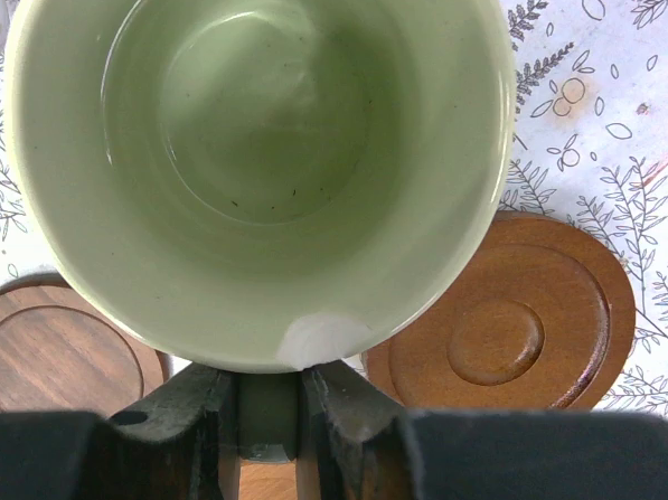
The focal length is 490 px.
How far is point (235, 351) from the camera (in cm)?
9.7
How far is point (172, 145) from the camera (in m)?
0.131
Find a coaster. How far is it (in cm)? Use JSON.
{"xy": [47, 357], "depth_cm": 20.4}
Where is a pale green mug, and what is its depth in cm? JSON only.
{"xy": [261, 135], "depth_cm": 13.5}
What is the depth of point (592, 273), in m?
0.187
